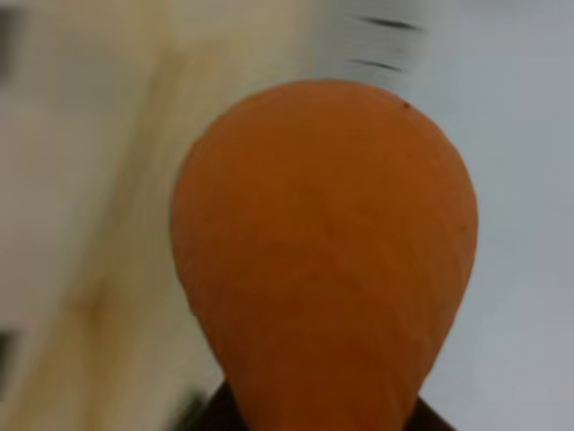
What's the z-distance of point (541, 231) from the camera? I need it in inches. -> approximately 13in
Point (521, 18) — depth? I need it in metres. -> approximately 0.34m
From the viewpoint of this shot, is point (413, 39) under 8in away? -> no
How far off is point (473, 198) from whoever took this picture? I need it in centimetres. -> approximately 33cm
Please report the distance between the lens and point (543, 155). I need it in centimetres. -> approximately 33cm
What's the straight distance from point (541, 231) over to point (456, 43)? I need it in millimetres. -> approximately 132mm
